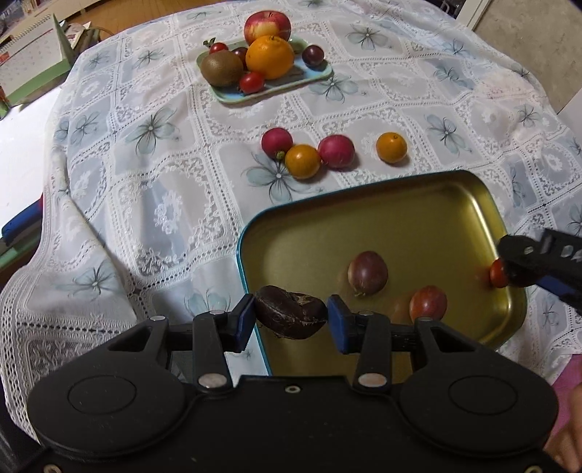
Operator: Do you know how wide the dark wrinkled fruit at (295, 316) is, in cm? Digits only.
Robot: 2.3
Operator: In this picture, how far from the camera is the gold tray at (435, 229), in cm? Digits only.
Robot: 28.2
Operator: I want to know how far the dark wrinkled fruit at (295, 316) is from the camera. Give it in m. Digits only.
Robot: 0.130
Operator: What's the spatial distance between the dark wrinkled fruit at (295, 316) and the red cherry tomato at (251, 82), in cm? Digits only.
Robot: 31.1
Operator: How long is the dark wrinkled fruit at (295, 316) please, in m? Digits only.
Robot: 0.037
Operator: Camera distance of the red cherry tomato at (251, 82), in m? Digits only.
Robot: 0.315
